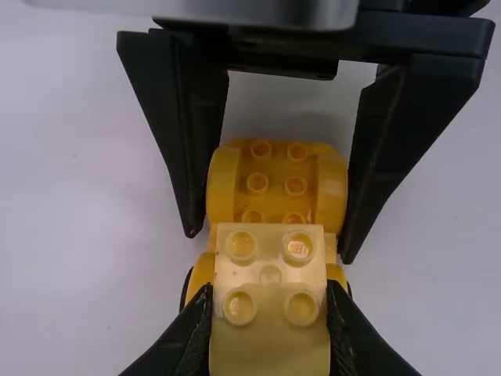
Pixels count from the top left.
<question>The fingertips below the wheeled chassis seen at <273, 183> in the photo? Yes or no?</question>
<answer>Yes.</answer>
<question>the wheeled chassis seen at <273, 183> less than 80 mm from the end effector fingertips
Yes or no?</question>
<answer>Yes</answer>
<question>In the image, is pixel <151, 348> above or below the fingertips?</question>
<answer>Pixel <151, 348> appears below the fingertips in the image.</answer>
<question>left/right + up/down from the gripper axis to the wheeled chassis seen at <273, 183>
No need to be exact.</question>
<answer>The alignment correction needed for the wheeled chassis seen at <273, 183> in the gripper frame is 1 cm to the right and 2 cm up.</answer>
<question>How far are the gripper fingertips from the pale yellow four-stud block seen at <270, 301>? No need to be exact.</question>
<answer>The pale yellow four-stud block seen at <270, 301> is 1 cm away.</answer>
